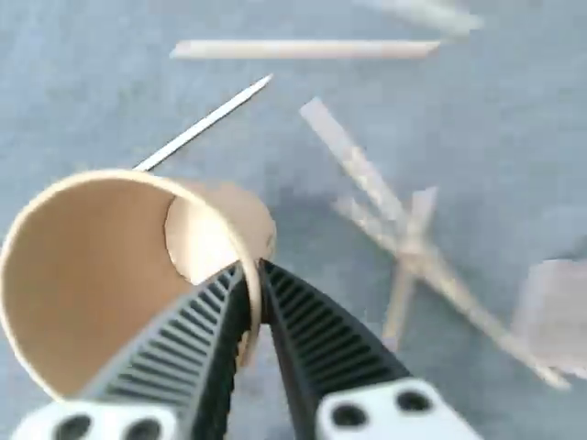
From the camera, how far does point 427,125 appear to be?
0.948ft

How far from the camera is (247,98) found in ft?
0.920

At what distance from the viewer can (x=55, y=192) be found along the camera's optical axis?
13.2 centimetres

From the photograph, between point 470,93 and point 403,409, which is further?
point 470,93

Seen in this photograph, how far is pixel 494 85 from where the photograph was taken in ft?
0.974

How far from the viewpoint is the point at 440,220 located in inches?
11.13

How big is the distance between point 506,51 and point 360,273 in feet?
0.632

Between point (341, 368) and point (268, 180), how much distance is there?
19.6 centimetres

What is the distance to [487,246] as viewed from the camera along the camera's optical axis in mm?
286

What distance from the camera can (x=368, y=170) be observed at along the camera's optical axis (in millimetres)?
281

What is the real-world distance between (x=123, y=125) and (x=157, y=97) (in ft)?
0.094

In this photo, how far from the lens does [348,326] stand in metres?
0.101

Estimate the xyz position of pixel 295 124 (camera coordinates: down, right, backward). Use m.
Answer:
(-0.062, 0.008, -0.280)

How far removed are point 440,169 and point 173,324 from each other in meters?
0.237

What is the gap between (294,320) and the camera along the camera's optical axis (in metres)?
0.104

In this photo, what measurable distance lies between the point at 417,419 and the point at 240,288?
0.194 ft

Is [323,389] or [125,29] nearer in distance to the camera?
[323,389]

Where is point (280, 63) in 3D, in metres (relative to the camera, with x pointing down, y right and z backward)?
(-0.104, -0.003, -0.286)

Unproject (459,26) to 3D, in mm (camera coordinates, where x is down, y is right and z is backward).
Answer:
(-136, 126, -300)

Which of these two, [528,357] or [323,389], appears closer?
[323,389]

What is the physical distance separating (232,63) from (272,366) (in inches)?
7.93
